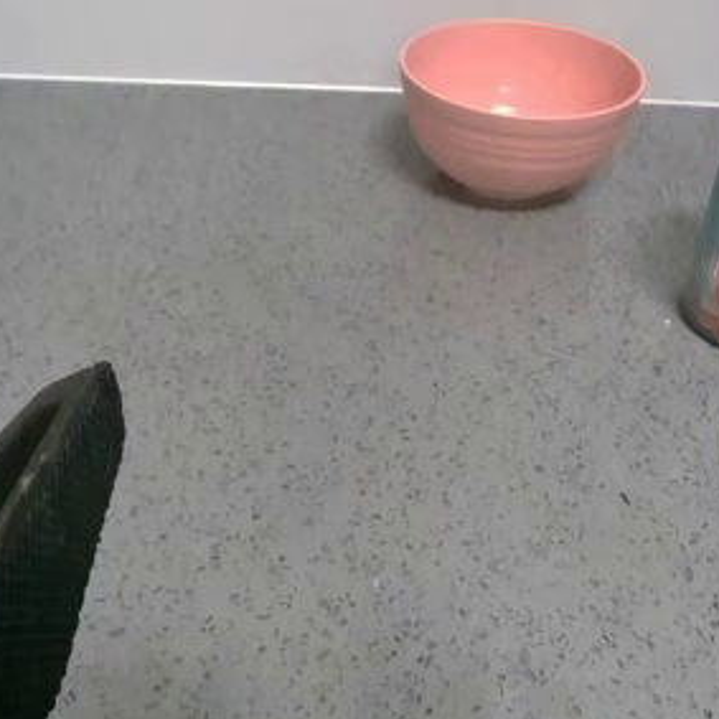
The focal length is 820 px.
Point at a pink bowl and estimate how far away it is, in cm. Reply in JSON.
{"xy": [524, 90], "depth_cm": 55.2}
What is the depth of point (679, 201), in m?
0.529
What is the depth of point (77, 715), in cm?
27.7
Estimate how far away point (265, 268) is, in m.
0.464
